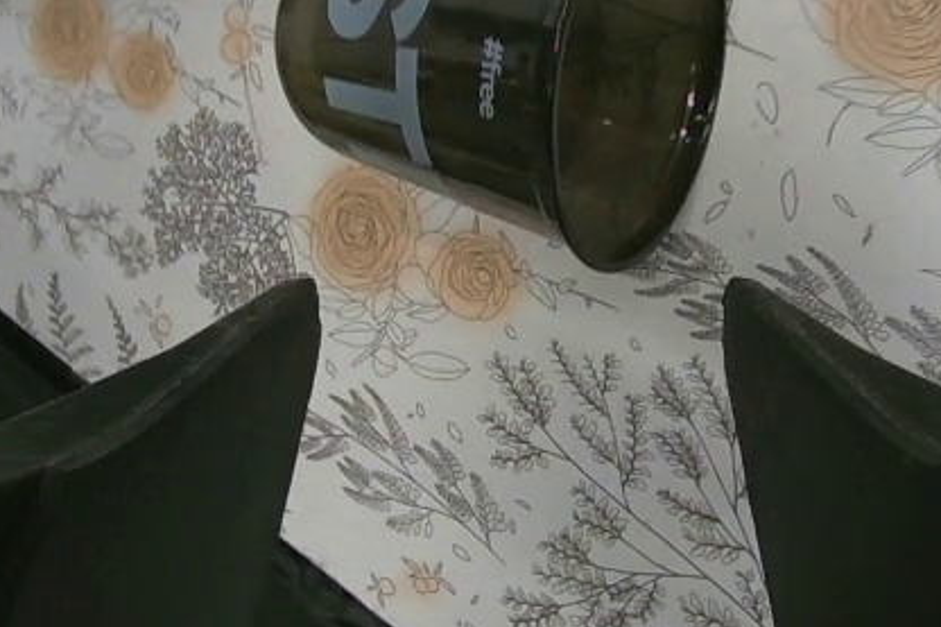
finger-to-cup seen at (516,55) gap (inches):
1.9
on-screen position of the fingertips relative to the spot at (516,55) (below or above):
below
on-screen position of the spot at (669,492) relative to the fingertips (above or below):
below
